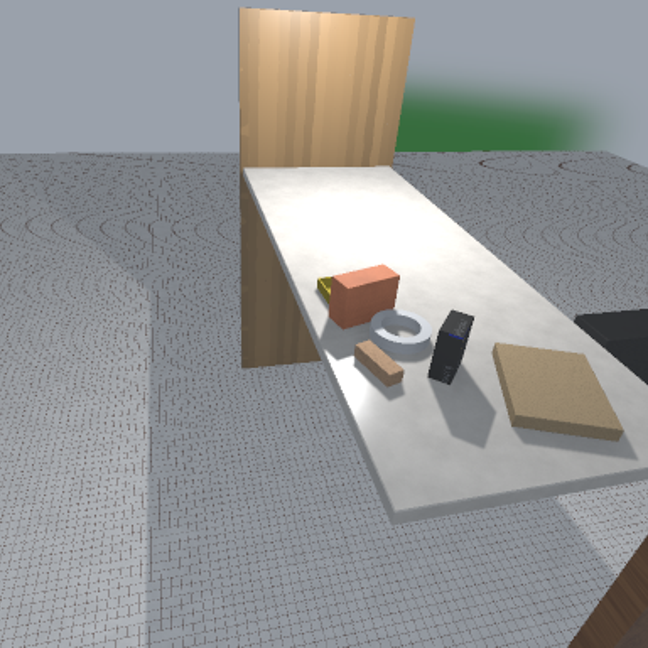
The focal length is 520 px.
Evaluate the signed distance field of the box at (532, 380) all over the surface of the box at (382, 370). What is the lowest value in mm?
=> 168
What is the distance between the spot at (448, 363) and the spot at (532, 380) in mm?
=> 144
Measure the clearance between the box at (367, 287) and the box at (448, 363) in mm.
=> 145
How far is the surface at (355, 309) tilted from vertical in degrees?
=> 0
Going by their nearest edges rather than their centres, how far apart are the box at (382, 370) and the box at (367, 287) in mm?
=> 78
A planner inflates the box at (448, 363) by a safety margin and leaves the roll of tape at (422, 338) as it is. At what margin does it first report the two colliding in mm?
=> 29
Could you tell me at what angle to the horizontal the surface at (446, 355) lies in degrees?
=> 90
